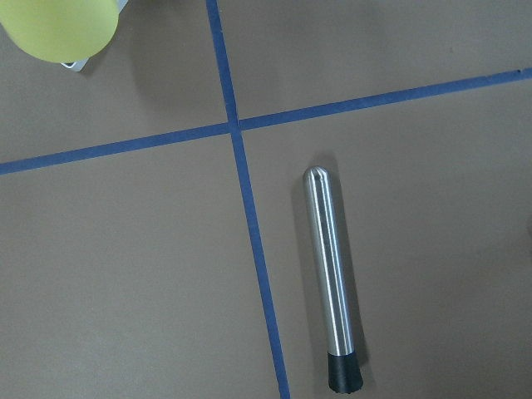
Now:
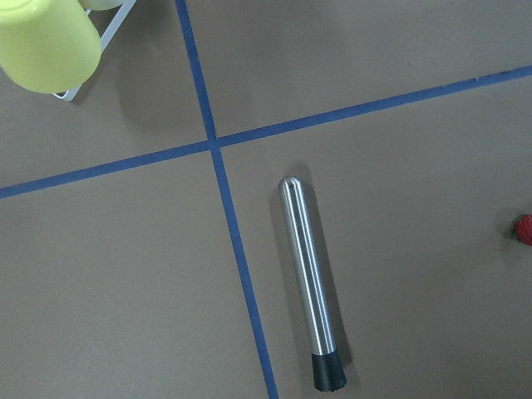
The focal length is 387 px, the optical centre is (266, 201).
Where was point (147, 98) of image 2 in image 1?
[164, 72]
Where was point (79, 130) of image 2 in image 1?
[88, 104]
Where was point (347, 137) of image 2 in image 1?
[379, 126]
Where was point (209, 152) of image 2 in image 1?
[229, 135]
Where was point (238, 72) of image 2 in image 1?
[265, 49]
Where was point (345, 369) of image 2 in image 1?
[361, 370]
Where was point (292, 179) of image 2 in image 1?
[318, 170]
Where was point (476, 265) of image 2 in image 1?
[504, 269]
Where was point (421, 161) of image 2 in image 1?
[455, 156]
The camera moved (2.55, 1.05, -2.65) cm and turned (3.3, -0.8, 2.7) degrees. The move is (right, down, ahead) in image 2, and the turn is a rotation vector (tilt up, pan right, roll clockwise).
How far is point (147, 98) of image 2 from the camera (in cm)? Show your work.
Same point in image 1: (164, 72)
Lens distortion: small
With the camera's turn undone = (164, 72) rotated by (-3.3, 0.8, -2.7) degrees = (166, 101)
Parallax in x = 166 - 147 = 19 px
Pixels from centre = 166 - 266 = -100 px
Depth = (focal length · move right - pixels from centre · move ahead) / parallax = (387 · 2.55 - (-100) · (-2.65)) / 19 = (986.85 - 265) / 19 = 721.85 / 19 = 38.0 cm
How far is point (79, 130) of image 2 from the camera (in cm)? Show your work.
Same point in image 1: (88, 104)
Lens distortion: small
With the camera's turn undone = (88, 104) rotated by (-3.3, 0.8, -2.7) degrees = (93, 136)
Parallax in x = 93 - 79 = 14 px
Pixels from centre = 93 - 266 = -173 px
Depth = (focal length · move right - pixels from centre · move ahead) / parallax = (387 · 2.55 - (-173) · (-2.65)) / 14 = (986.85 - 458.45) / 14 = 528.4 / 14 = 37.7 cm
